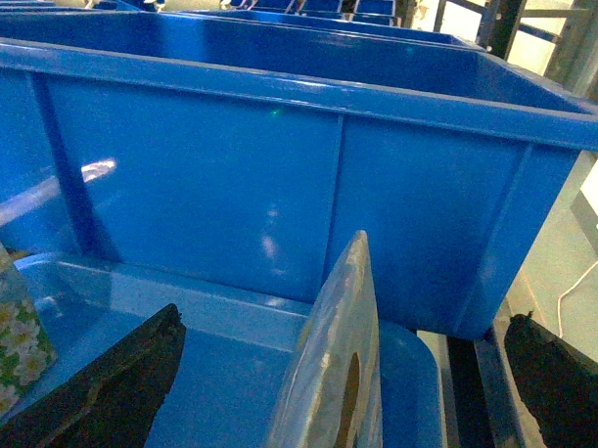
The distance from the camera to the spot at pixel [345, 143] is 223 millimeters.
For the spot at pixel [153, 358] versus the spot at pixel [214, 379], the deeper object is the spot at pixel [214, 379].
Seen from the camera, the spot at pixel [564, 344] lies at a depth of 85 millimeters.
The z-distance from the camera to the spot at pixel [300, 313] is 279 millimeters.
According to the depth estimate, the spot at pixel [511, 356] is 96 millimeters from the camera.
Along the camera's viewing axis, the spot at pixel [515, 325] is 95 millimeters out.
